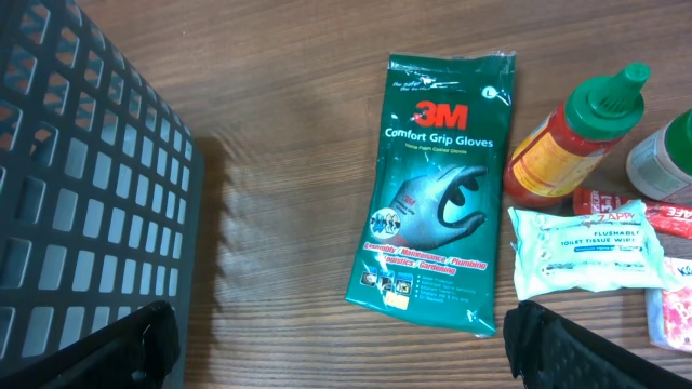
Q1. At what distance from the camera does the green ribbed lid near [603, 107] appear, in centimetres? Round it.
A1. About 21 cm

Q2. What lateral offset separates the green ribbed lid near [603, 107] from the gripper's fingertips, in centimetres? Round it.
A2. Right: 16 cm

Q3. The bottle near [556, 157] sideways from the fingers: how far, in centimetres? Round it.
A3. Right: 16 cm

Q4. does the gripper need to shift right to line up with the white packet near [595, 253]
True or false?
A4. True

Q5. Teleop check: in the wrist view, should I jog up or down to line up with the green ribbed lid near [603, 107], and how far, in centimetres? Round it.
A5. Up: 3 cm

